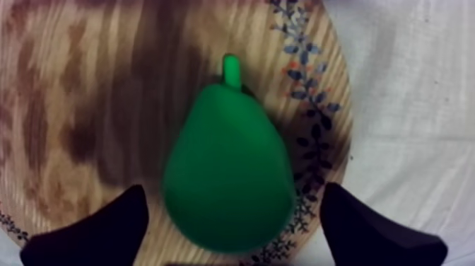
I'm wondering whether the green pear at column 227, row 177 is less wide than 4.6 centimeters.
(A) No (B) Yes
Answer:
(A) No
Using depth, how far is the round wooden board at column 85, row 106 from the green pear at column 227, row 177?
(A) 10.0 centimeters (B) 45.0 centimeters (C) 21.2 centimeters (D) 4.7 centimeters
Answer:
(A) 10.0 centimeters
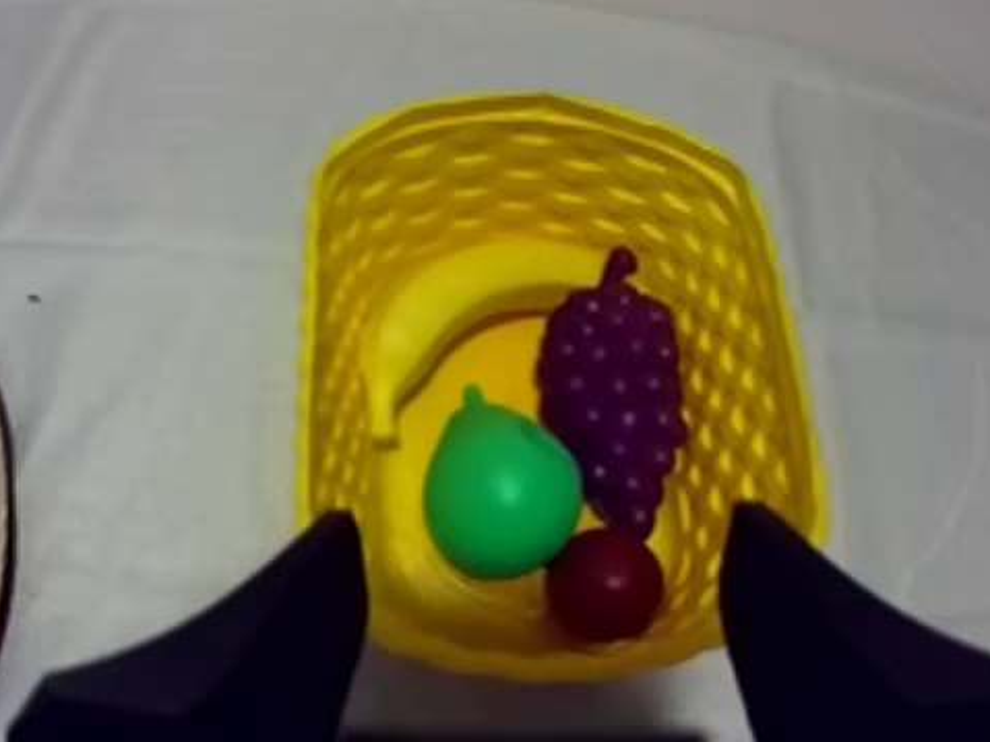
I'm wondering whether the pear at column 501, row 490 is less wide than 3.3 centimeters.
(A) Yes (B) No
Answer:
(B) No
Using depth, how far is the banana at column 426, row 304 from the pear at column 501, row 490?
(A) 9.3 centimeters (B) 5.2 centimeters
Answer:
(A) 9.3 centimeters
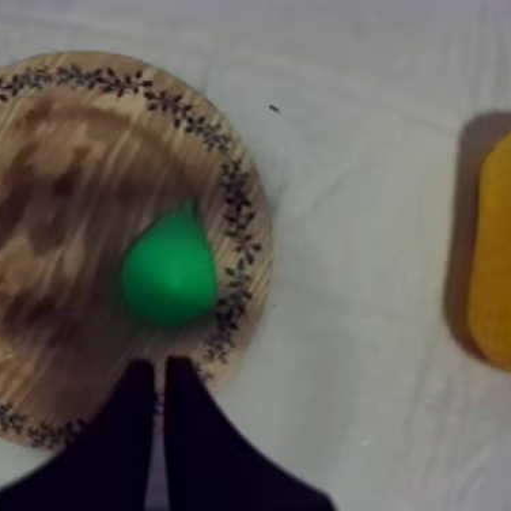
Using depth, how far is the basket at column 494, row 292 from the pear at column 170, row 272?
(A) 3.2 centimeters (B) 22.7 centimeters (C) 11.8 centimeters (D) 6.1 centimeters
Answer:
(B) 22.7 centimeters
